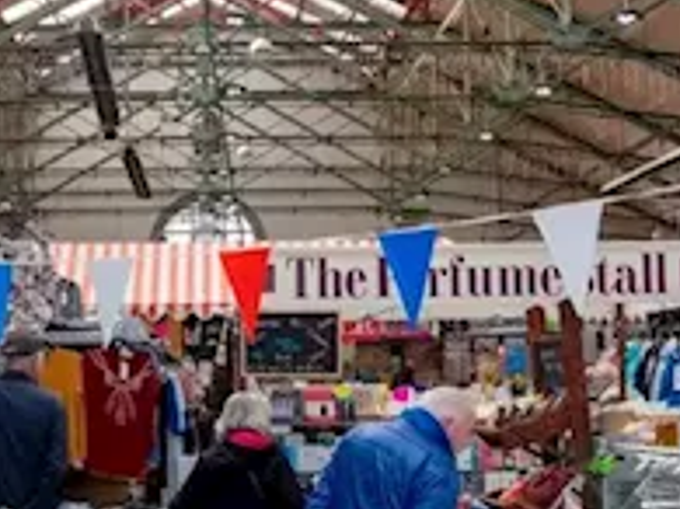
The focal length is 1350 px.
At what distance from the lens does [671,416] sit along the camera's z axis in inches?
291

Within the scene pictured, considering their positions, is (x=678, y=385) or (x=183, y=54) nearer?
(x=678, y=385)

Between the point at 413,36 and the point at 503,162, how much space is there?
10.9 metres

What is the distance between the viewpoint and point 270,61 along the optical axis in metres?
23.6

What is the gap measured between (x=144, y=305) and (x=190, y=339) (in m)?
5.10

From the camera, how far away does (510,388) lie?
1301 centimetres

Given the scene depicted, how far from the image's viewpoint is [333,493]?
4862mm

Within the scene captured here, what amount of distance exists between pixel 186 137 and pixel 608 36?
1059 centimetres

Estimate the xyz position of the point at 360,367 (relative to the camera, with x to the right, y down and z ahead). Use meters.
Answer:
(0.26, 1.52, 18.05)

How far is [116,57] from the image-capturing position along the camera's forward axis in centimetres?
2247

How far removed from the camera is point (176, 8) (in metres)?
24.7

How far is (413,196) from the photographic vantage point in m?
27.0

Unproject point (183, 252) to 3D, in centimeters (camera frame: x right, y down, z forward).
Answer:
(-119, -1, 1017)

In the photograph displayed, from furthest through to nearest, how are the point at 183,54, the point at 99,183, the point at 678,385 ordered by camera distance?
the point at 99,183, the point at 183,54, the point at 678,385

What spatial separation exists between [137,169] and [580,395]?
16421 millimetres

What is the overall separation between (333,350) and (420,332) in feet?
14.0

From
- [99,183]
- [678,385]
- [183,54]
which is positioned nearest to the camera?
[678,385]

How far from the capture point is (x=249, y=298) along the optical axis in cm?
807

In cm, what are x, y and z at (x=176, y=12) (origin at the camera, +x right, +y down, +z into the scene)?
(-302, -439, 2486)

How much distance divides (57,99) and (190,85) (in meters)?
4.62

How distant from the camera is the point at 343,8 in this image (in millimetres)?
23714
